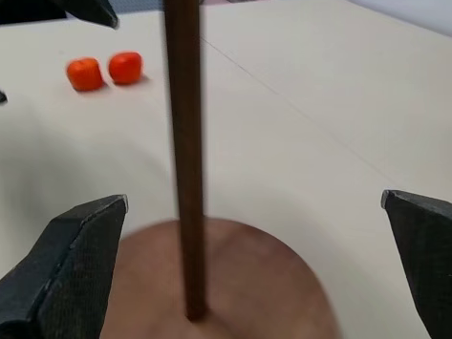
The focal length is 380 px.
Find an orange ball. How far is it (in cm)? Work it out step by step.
Position in the image: (123, 66)
Endpoints: (109, 68), (141, 68)
Span in pixels = 141 - 109 = 32 px
Physical span ≈ 3.8 cm
Depth = focal length × physical span / span in pixels = 380 × 3.8 / 32 = 45.1 cm
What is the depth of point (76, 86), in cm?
42.7
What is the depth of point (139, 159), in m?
0.321
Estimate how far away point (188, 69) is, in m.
0.103
